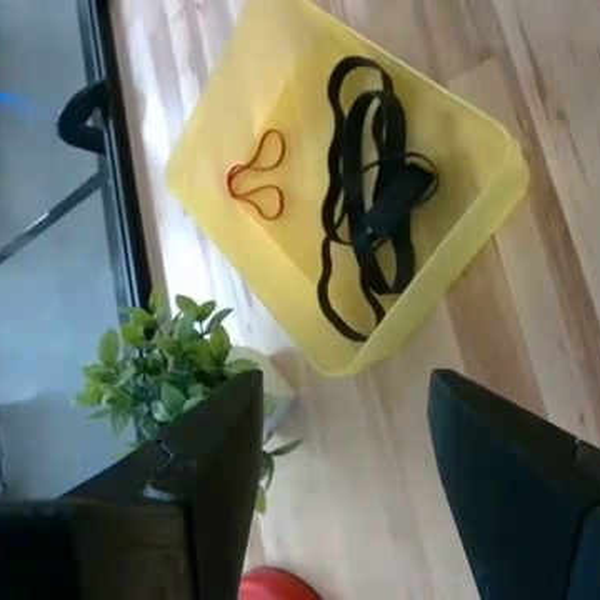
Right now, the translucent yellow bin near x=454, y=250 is 233 mm from the gripper tips.
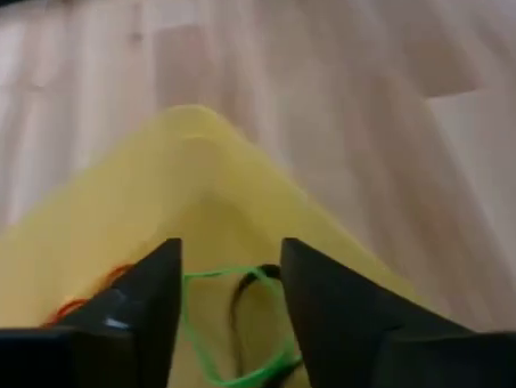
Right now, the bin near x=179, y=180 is 116 mm from the gripper tips.
